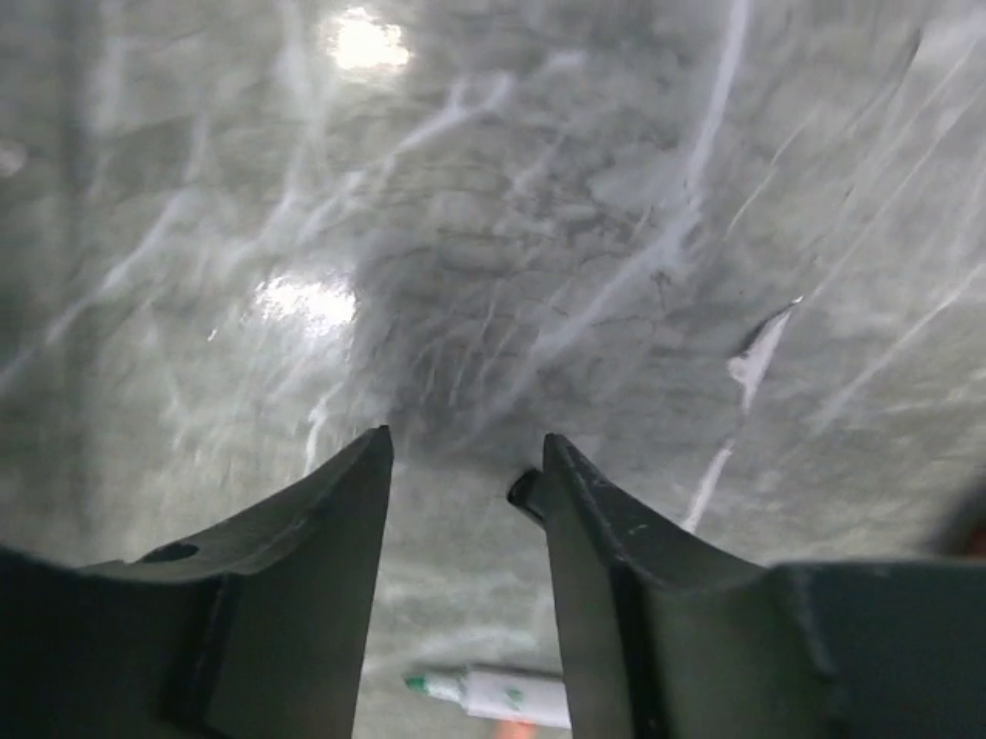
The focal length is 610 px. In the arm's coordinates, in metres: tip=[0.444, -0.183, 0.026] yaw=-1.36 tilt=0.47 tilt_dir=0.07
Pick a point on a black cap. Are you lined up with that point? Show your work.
Black cap: at (527, 493)
Where the gripper would land: (466, 426)
Error right in the image: about 0.017 m
Error up in the image: about -0.021 m
Image right, in the arm's axes = (cos(yaw), sin(yaw)) = (cos(-1.36), sin(-1.36)) = (0.209, -0.978)
Image up, in the arm's axes = (-sin(yaw), cos(yaw)) = (0.978, 0.209)
Move = error right * image right + error up * image up = 0.017 * (0.209, -0.978) + (-0.021) * (0.978, 0.209) = (-0.017, -0.021) m
Target = tip + move = (0.444, -0.183) + (-0.017, -0.021) = (0.427, -0.204) m
Length of the move = sqrt((-0.017)^2 + (-0.021)^2) = 0.027 m
Lined up (within 0.02 m)? 0.027 >= 0.02, so no
